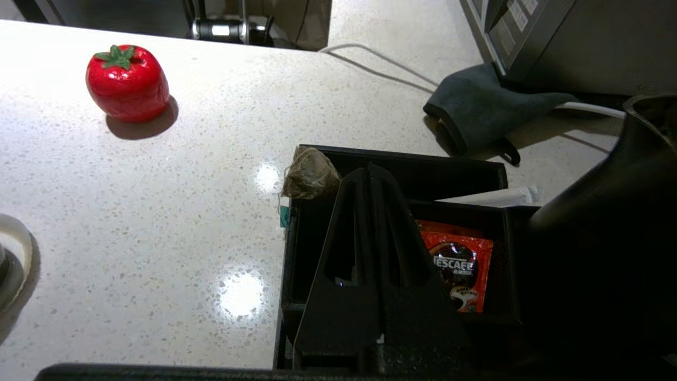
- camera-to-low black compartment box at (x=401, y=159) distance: 26.0cm.
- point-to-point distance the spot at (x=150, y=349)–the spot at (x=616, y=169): 33.1cm.
